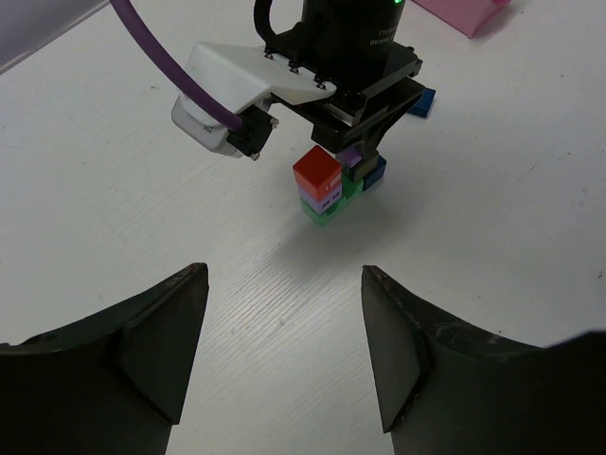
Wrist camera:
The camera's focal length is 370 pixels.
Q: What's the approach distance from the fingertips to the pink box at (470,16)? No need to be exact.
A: Roughly 0.37 metres.
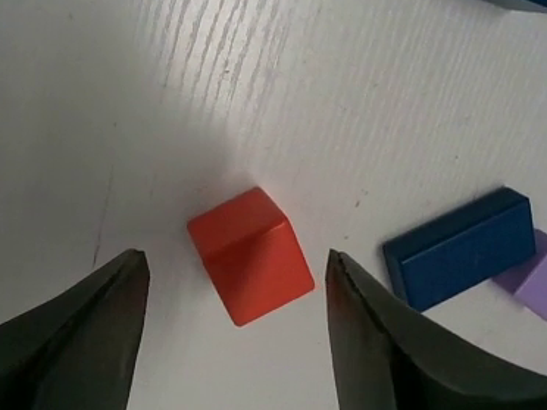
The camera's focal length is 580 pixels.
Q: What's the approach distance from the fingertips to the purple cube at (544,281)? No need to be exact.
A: Roughly 0.05 metres.
